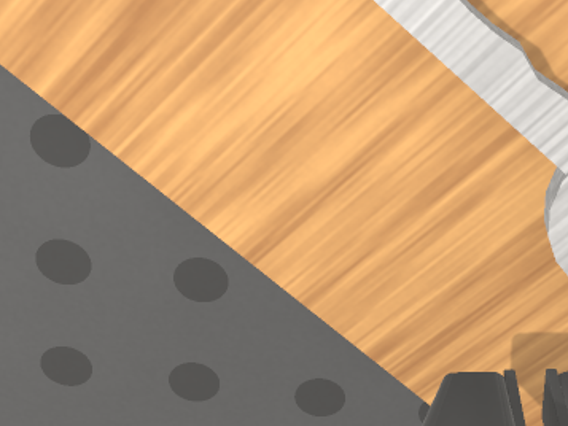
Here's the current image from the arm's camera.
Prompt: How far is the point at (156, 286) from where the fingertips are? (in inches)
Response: It measures 1.8 inches.

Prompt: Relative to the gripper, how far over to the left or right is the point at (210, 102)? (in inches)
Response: About 1.3 inches left.

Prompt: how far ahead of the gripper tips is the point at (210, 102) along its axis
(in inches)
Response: 0.4 inches in the pointing direction.

